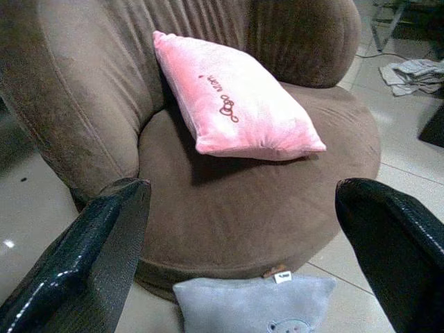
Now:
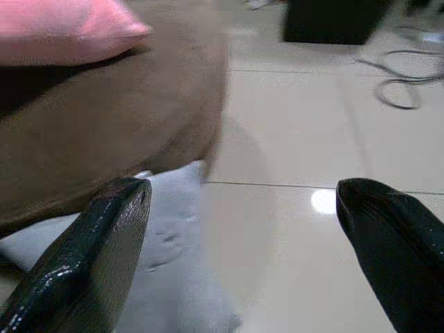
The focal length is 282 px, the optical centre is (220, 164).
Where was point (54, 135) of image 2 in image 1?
[231, 216]
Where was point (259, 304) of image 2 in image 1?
out of view
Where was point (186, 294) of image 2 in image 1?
out of view
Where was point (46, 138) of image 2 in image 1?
[225, 216]
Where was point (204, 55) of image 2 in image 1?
[360, 174]
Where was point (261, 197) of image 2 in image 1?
[354, 300]
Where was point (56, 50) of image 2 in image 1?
[258, 154]
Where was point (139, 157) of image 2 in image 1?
[286, 255]
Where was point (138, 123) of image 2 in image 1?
[294, 227]
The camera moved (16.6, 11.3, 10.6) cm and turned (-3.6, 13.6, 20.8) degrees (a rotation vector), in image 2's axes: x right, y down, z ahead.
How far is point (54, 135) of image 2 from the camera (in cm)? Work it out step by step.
Same point in image 1: (231, 216)
Lens distortion: small
Corrected for the turn = (231, 216) rotated by (3.6, -13.6, -20.8) degrees = (180, 203)
Parallax in x = 180 − 54 = 126 px
Pixels from centre = 180 − 220 = -40 px
Depth = (focal length × move right − pixels from centre × move ahead) ÷ parallax = (282 × 16.6 − (-40) × 10.6) ÷ 126 = (4681.2 − (-424)) ÷ 126 = 5105.2 ÷ 126 = 40.5 cm
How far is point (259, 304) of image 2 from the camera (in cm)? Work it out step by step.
Same point in image 1: out of view, so can't triangulate
Depth ≈ 60.0 cm
